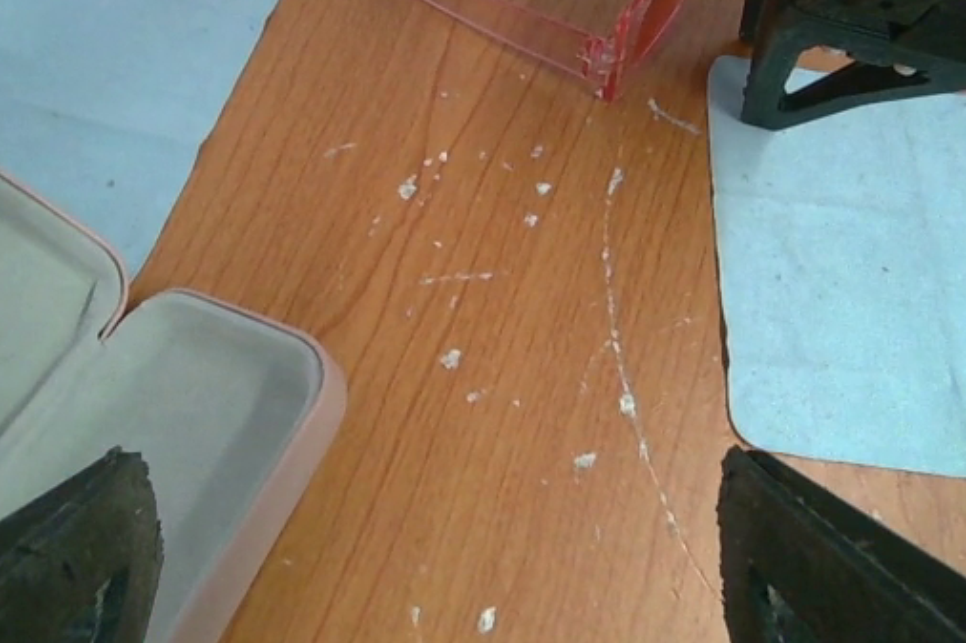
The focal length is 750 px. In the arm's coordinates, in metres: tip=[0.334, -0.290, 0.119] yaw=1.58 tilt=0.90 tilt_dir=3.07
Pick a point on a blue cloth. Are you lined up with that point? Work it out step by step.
Blue cloth: pixel (890, 279)
Where the gripper would land if it went straight down: (393, 547)
Offset right in the picture ~ 0.159 m
Offset up in the picture ~ 0.081 m
Picture right, in the arm's axes = (cos(yaw), sin(yaw)) = (cos(1.58), sin(1.58)) = (-0.009, 1.000)
Picture up, in the arm's axes = (-sin(yaw), cos(yaw)) = (-1.000, -0.009)
Move = offset right * picture right + offset up * picture up = 0.159 * (-0.009, 1.000) + 0.081 * (-1.000, -0.009) = (-0.082, 0.158) m
Target = tip + move = (0.334, -0.290) + (-0.082, 0.158) = (0.252, -0.132) m
Distance to move = sqrt((-0.082)**2 + 0.158**2) = 0.178 m
Lined up (within 0.02 m)? 0.178 >= 0.02, so no
